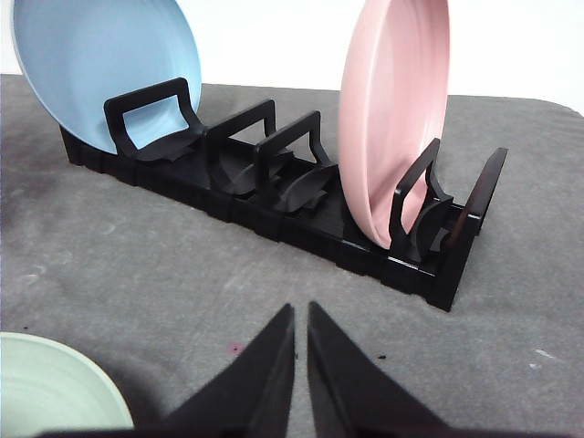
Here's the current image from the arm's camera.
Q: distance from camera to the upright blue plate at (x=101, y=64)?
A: 41.5 cm
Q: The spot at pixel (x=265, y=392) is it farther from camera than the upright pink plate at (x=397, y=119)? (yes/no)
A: no
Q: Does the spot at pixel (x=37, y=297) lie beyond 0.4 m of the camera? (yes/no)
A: no
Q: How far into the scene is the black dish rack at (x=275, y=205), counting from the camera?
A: 33.8 cm
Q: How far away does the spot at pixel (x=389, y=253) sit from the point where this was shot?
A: 29.6 cm
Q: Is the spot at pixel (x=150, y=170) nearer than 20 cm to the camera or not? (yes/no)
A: no
